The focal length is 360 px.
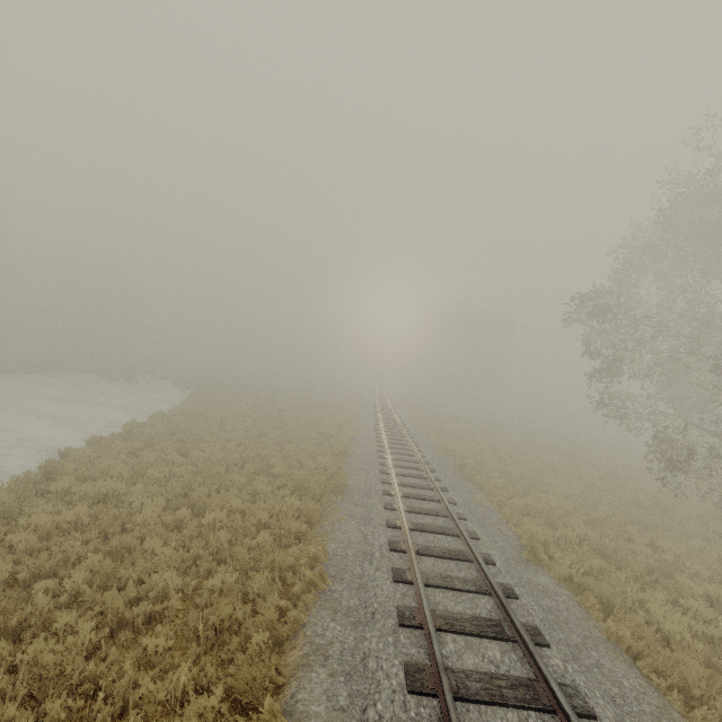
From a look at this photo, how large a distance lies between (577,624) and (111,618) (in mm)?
8262

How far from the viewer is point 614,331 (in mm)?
19219

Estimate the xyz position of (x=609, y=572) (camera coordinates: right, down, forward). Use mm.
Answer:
(6901, 5869, 10016)

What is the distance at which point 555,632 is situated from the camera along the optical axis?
253 inches

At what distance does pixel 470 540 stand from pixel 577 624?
8.45ft

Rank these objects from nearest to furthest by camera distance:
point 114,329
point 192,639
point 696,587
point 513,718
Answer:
1. point 513,718
2. point 192,639
3. point 696,587
4. point 114,329

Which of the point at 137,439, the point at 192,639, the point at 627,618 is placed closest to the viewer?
the point at 192,639

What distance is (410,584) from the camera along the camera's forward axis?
719cm

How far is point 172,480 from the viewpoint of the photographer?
40.5 ft

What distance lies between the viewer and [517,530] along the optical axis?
10.9 metres

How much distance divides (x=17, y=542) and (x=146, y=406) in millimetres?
21780

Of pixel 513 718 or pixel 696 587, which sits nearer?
pixel 513 718

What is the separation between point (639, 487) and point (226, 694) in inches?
864

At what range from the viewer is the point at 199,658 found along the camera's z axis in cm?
565

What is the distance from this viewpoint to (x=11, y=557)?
7.24 meters

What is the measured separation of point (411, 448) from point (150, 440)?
42.3ft

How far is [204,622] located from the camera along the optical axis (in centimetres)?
600

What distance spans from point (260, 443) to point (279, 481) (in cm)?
587

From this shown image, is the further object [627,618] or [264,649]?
[627,618]

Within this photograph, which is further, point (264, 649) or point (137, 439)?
point (137, 439)
